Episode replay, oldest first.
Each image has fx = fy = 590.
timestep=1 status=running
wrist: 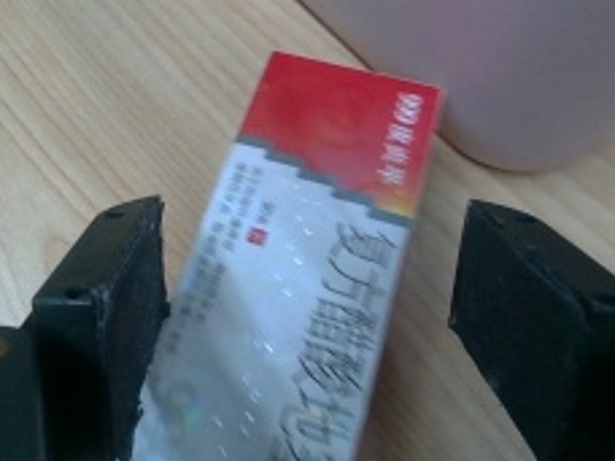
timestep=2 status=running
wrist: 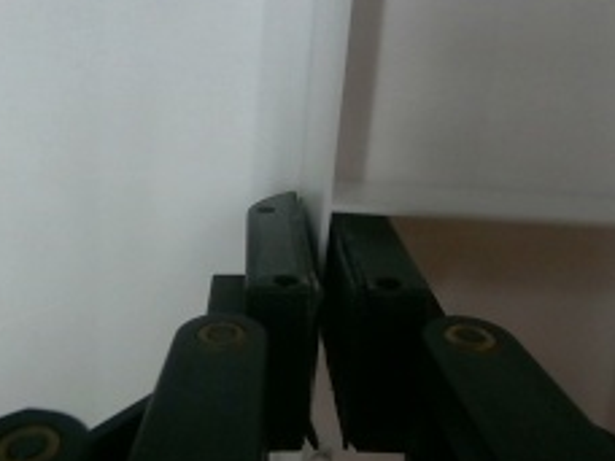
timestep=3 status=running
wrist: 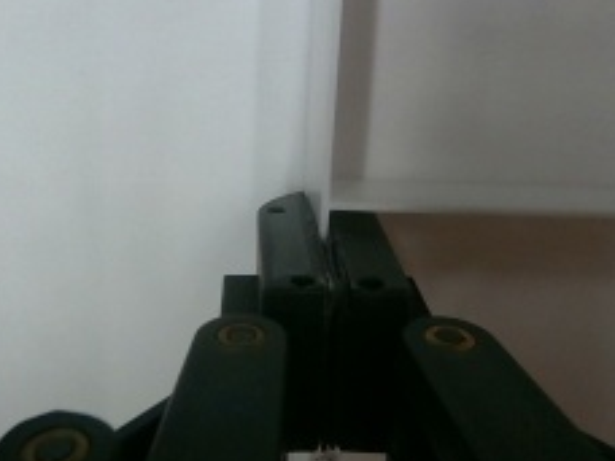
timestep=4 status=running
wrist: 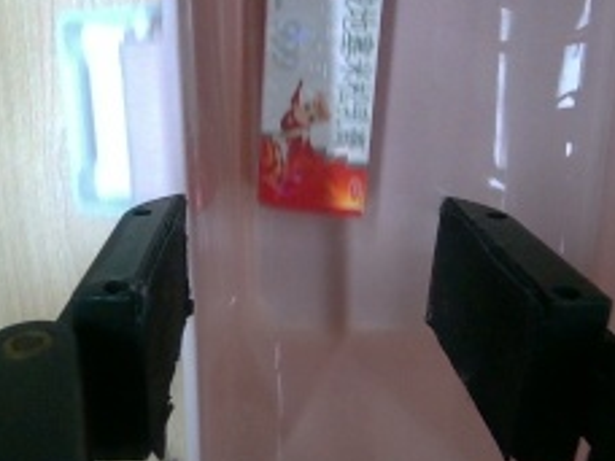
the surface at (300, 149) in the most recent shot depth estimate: 0.22 m
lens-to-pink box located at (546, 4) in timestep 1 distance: 0.10 m
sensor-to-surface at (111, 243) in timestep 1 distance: 0.08 m
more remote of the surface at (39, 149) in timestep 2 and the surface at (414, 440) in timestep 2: the surface at (39, 149) in timestep 2
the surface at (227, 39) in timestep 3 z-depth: 0.13 m
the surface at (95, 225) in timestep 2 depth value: 0.12 m
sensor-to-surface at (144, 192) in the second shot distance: 0.12 m
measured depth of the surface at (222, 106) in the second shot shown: 0.12 m
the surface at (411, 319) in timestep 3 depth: 0.08 m
